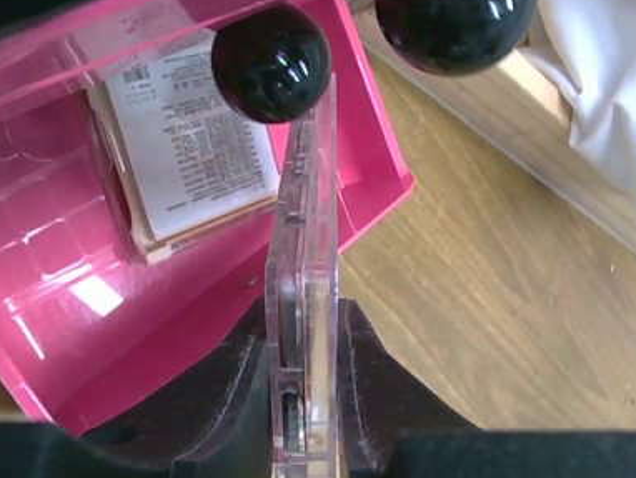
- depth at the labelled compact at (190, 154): 22.8 cm.
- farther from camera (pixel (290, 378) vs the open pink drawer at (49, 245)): The open pink drawer at (49, 245).
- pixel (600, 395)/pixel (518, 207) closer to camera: Pixel (518, 207).
